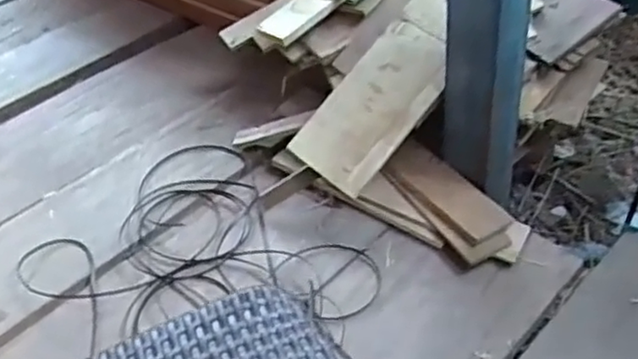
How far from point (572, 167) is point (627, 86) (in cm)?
37.5

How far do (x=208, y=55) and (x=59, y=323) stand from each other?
2.771ft

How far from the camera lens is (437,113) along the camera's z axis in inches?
50.64

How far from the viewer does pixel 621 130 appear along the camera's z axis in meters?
1.724

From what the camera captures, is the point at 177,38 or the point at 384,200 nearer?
the point at 384,200

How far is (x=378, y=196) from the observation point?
1.262m

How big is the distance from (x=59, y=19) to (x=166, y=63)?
0.512 m

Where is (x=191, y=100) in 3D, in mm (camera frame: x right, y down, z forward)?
(-300, -186, 1585)

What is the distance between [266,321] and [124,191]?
2.845 ft

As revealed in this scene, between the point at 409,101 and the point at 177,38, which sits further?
the point at 177,38

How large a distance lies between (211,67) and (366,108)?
23.42 inches

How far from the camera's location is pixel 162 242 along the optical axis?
124.1 centimetres

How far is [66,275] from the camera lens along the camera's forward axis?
1196 millimetres

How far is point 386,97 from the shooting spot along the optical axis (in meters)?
1.249

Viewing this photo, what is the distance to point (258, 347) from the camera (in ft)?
1.771

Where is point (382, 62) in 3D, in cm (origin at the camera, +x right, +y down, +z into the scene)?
(12.1, -22.2, 127.3)

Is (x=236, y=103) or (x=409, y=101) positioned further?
(x=236, y=103)

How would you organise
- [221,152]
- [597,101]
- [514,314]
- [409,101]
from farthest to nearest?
1. [597,101]
2. [221,152]
3. [409,101]
4. [514,314]

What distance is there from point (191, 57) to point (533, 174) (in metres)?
0.904

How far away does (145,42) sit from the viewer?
185.5 centimetres

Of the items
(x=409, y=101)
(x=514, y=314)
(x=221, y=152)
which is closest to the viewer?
(x=514, y=314)

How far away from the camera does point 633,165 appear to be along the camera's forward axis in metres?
1.625

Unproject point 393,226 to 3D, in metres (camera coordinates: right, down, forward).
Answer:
(0.142, 0.089, 1.278)
